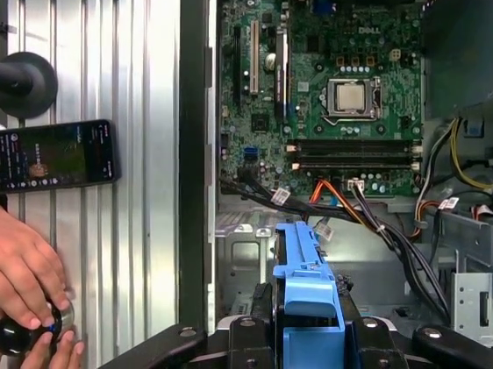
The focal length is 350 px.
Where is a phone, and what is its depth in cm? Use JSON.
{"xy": [73, 154], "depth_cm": 42.3}
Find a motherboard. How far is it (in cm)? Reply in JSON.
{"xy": [320, 86], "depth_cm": 42.2}
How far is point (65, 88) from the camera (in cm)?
43.5
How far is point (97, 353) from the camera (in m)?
0.435
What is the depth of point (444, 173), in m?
0.431
